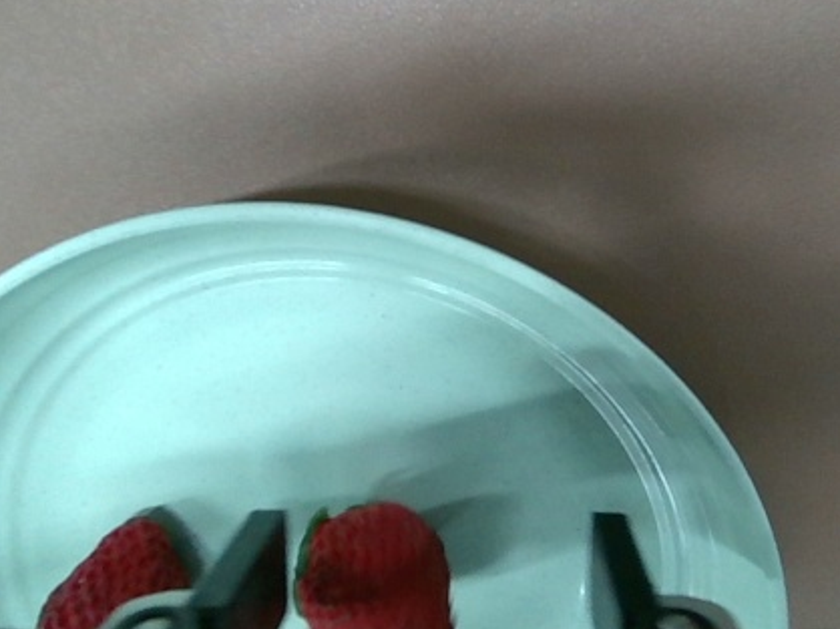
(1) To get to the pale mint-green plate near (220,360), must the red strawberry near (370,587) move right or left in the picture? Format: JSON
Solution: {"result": "left"}
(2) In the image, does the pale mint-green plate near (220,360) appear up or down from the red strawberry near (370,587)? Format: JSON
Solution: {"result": "up"}
